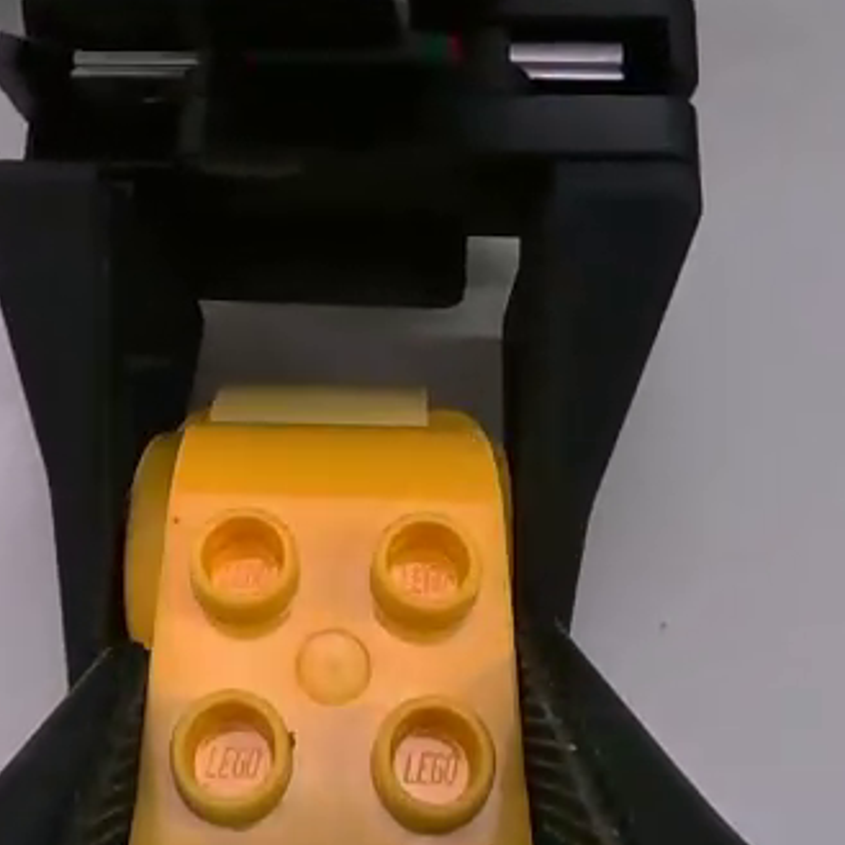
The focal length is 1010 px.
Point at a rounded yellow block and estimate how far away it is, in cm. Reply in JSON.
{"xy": [337, 666], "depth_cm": 8.8}
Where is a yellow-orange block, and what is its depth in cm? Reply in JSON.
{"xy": [332, 833], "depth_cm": 8.1}
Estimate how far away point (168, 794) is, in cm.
8.3
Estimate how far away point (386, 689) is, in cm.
8.7
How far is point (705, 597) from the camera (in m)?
0.17
